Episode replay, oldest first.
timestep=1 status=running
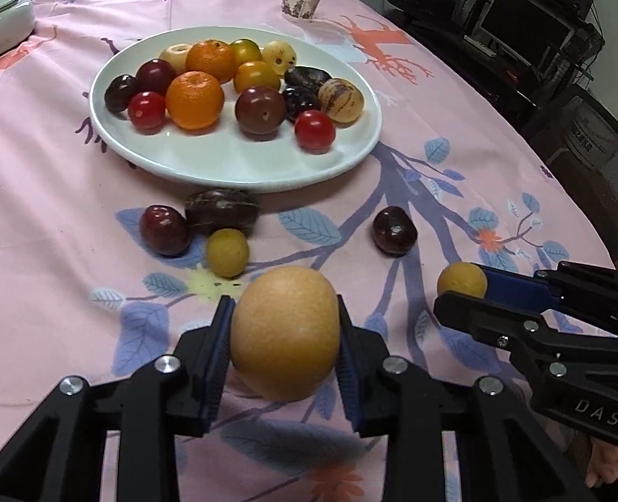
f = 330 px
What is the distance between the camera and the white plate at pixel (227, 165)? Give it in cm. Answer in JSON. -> {"estimate_cm": 23}
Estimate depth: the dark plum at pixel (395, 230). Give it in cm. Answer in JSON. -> {"estimate_cm": 21}
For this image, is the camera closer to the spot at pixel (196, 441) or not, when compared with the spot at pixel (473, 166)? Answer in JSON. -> {"estimate": true}
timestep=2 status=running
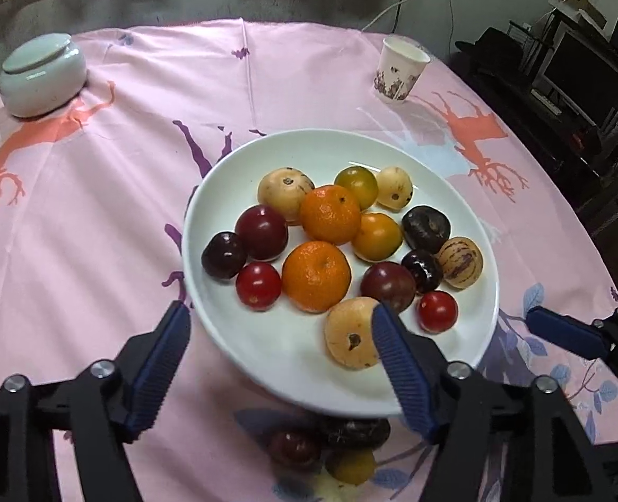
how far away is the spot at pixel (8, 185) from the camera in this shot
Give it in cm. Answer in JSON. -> {"estimate_cm": 23}
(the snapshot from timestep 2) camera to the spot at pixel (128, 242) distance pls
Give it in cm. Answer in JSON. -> {"estimate_cm": 23}
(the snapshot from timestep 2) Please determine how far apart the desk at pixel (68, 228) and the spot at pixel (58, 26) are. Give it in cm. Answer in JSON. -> {"estimate_cm": 101}
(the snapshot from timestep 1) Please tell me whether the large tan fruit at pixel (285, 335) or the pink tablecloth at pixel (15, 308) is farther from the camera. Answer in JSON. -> {"estimate": "pink tablecloth"}
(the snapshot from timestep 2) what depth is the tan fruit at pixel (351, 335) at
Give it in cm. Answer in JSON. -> {"estimate_cm": 20}
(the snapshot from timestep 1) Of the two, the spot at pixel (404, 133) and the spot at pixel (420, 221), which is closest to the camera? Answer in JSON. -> {"estimate": "spot at pixel (420, 221)"}
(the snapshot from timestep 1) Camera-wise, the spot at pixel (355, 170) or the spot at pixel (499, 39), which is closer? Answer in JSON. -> {"estimate": "spot at pixel (355, 170)"}
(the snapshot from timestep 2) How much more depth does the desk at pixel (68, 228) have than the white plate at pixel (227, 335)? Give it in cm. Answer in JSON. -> {"estimate_cm": 4}
